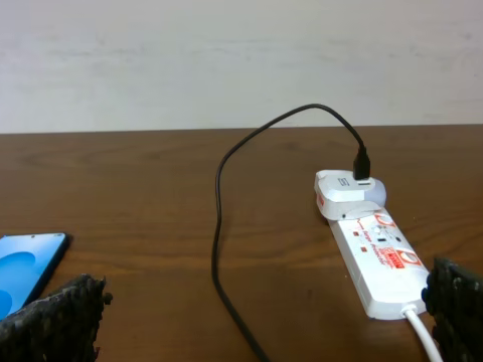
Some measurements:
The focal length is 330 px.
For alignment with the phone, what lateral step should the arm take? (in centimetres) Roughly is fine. left 23 cm
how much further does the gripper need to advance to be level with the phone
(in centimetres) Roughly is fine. about 16 cm
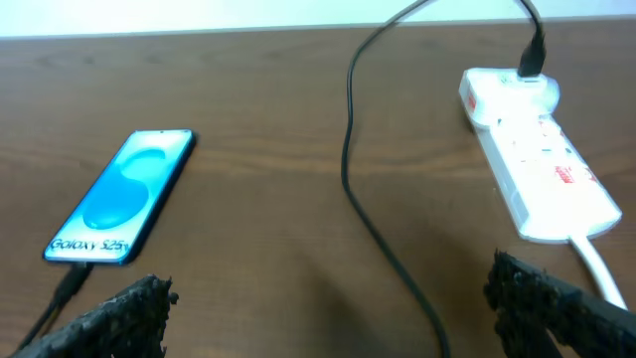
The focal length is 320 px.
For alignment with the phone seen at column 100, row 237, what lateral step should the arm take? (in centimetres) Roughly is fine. left 17 cm
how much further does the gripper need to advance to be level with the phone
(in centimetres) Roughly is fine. about 14 cm
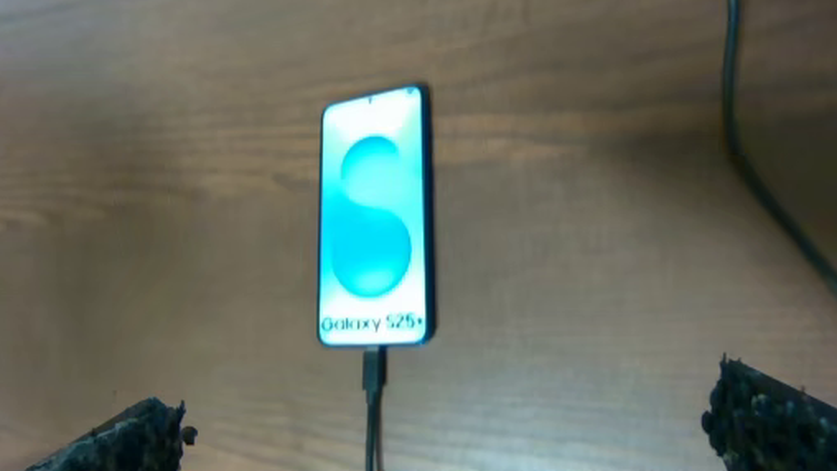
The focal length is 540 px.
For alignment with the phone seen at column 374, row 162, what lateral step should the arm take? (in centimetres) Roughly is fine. left 3 cm
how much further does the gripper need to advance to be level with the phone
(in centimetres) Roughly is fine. about 25 cm
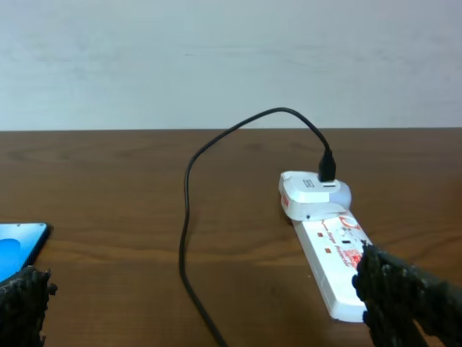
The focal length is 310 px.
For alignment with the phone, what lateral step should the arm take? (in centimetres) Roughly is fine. left 20 cm
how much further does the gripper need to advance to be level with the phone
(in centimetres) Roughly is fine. about 20 cm
